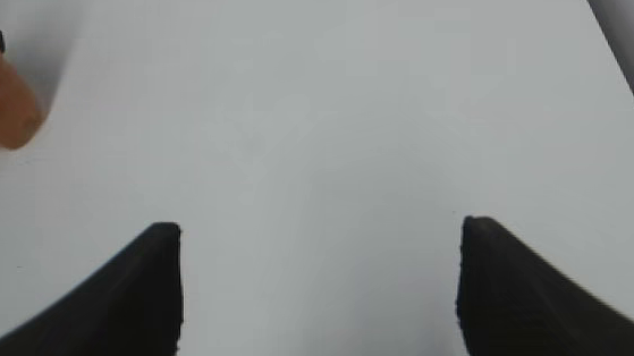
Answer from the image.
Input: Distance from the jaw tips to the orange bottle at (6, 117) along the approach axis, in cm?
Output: 30.7 cm
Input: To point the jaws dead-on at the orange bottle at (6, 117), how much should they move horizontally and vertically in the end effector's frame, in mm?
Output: 237 mm to the left and 85 mm down
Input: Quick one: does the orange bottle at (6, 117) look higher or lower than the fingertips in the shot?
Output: higher
